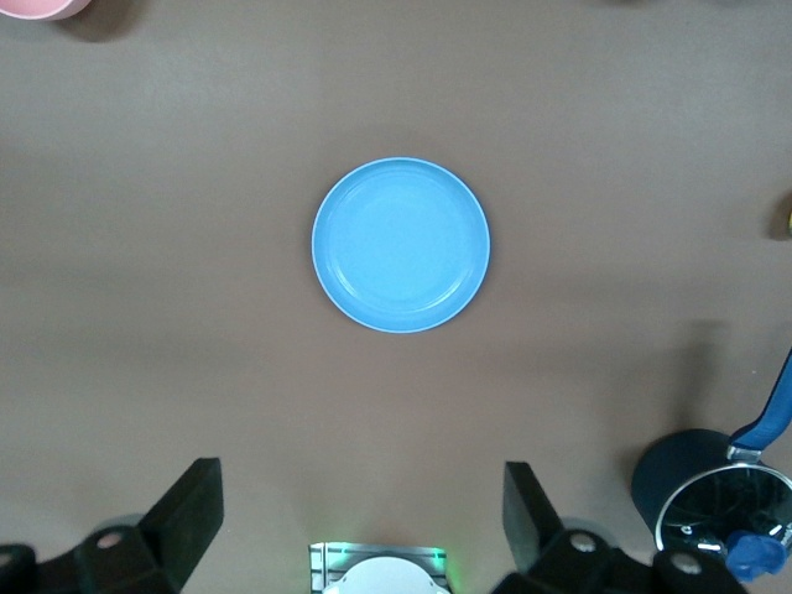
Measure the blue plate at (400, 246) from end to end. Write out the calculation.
Actual size: about 20.2 cm
Opposite edges: (312, 245), (489, 245)
Size in the image = 489 - 312 = 177 px
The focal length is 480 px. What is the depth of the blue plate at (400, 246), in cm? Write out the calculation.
Depth = focal length * actual size / size in the image = 480 * 20.2 / 177 = 54.8 cm
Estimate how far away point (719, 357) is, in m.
0.590
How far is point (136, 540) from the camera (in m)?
0.109
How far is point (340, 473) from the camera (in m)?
0.650
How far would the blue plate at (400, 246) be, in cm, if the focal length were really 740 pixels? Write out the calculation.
Depth = focal length * actual size / size in the image = 740 * 20.2 / 177 = 84.5 cm
